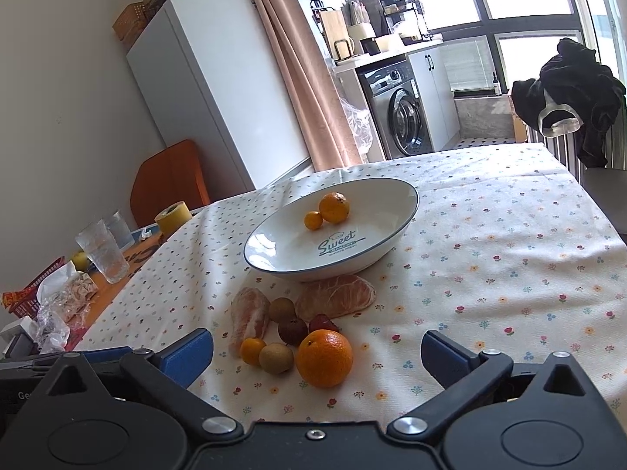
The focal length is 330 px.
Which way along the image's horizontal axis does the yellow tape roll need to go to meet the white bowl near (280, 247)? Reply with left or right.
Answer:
right
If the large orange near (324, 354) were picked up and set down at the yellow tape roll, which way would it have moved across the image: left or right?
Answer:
left
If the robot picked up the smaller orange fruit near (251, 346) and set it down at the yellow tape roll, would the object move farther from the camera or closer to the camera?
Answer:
farther
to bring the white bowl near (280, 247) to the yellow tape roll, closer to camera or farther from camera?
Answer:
farther
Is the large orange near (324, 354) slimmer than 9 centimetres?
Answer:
yes
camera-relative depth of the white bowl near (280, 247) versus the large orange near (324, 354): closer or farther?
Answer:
farther
